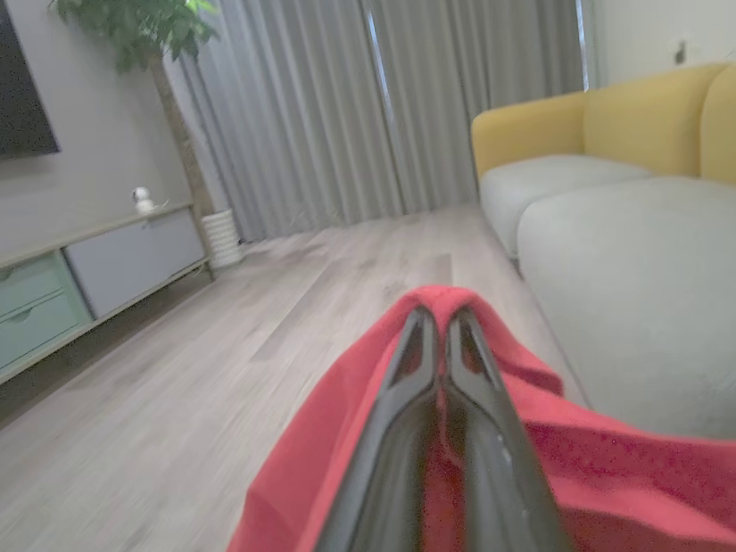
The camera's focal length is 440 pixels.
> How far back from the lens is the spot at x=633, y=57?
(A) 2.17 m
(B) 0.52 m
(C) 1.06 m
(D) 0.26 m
(A)
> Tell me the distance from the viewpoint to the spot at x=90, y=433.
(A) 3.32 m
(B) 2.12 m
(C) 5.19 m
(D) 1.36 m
(D)
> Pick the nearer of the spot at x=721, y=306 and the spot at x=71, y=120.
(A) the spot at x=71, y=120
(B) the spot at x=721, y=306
(B)
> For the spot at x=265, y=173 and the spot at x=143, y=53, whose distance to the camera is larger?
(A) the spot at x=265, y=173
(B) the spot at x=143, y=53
(A)
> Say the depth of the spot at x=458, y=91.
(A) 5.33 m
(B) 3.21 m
(B)
